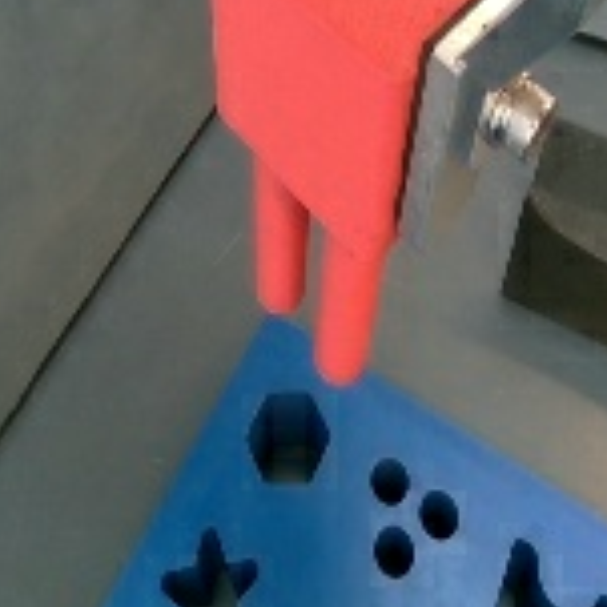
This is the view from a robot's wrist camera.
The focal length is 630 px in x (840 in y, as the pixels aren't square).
> Pixel <62, 30> and pixel <464, 524>: distance (cm)?
35.3cm
> Pixel <532, 122> and pixel <375, 476>: distance (cm)?
24.3cm
> Pixel <576, 331> and pixel <319, 94>: distance (cm)?
33.9cm
> Is pixel <544, 287> nearer than 30cm to the camera or not? Yes or no?
no
> What's the z-distance of pixel <532, 122> from the camera (cm)?
About 10.5cm.
